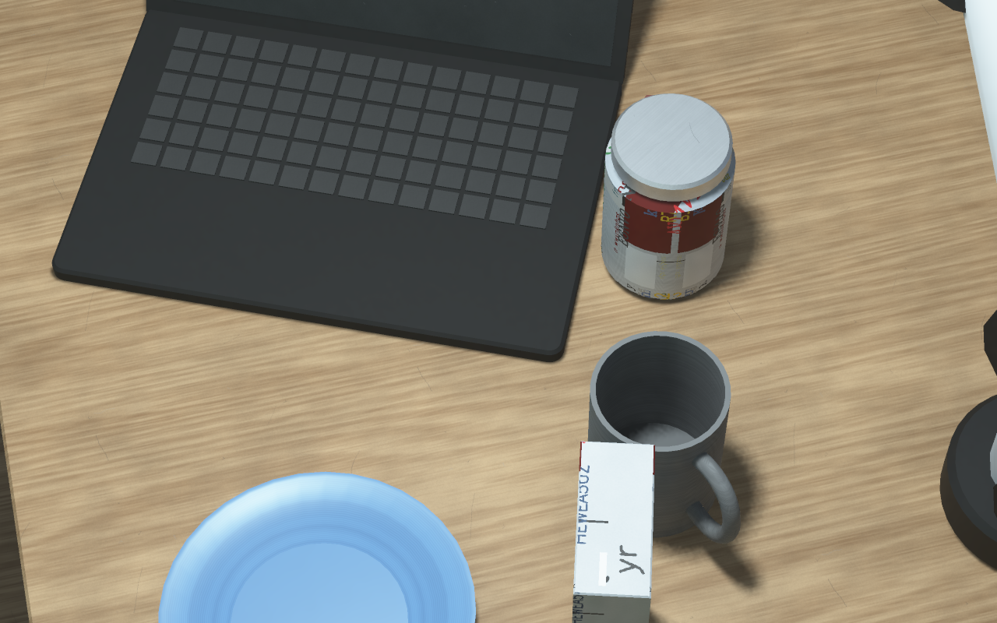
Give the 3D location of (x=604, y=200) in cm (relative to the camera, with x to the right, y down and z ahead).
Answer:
(6.2, -6.5, 132.9)

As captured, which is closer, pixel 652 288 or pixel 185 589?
pixel 185 589

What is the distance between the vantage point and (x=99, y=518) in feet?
4.234

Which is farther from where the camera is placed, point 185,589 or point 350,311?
point 350,311

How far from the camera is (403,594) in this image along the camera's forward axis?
49.51 inches

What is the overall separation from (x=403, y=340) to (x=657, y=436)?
164 mm

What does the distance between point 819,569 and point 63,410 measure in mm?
447

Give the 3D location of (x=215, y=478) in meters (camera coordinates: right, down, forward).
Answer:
(-0.163, 0.096, 1.304)

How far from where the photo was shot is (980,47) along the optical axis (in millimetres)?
977

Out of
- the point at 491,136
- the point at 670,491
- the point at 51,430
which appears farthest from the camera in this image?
the point at 491,136

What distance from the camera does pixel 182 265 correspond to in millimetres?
1370

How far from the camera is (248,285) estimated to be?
136.2 cm

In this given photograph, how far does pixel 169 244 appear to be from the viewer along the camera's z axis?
1379 millimetres

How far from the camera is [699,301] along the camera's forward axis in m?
1.366

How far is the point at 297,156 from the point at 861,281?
0.356 metres

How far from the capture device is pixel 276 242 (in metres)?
1.379

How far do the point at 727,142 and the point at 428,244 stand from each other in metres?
0.202

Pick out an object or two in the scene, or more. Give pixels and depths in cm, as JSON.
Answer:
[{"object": "jar", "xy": [667, 196], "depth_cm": 127.8}, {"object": "laptop", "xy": [359, 163], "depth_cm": 140.9}]
